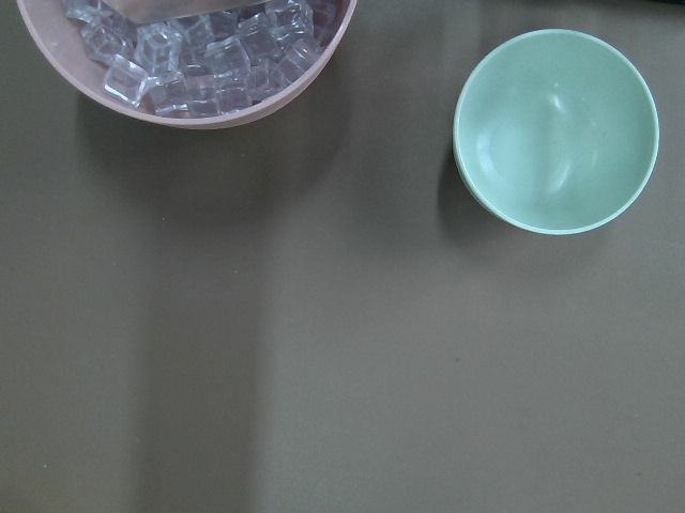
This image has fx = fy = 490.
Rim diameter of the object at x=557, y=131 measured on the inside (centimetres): 12.8 centimetres
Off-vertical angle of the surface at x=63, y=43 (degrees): 14 degrees
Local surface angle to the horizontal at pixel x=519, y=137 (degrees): 3 degrees
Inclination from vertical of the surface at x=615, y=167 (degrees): 25 degrees
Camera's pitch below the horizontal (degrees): 88 degrees
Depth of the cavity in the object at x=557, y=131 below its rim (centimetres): 5.1 centimetres
